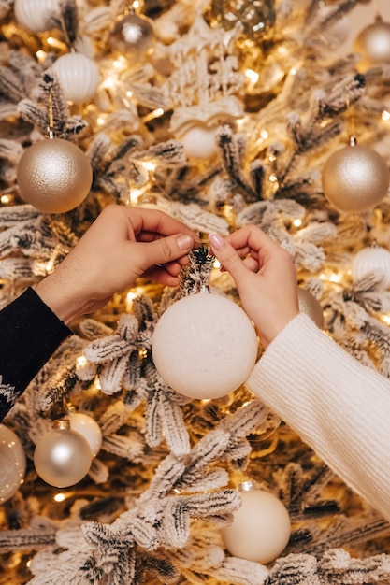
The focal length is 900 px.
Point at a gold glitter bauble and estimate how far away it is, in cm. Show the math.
Position in the image: (54, 176)
Endpoints: (20, 161), (89, 191)
Span in the image = √((89 − 20)² + (191 − 161)²) = 75 px
Physical span ≈ 8.2 cm
Distance = focal length × physical span / span in the image = 900 × 8.2 / 75 = 98.4 cm
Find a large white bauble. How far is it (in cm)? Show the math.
Position in the image: (204, 346)
Endpoints: (202, 398), (207, 292)
Span in the image = √((207 − 202)² + (398 − 292)²) = 106 px
Physical span ≈ 9.7 cm
Distance = focal length × physical span / span in the image = 900 × 9.7 / 106 = 82.4 cm
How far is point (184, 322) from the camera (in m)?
0.83
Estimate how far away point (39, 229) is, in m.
1.07
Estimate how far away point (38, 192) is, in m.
0.98
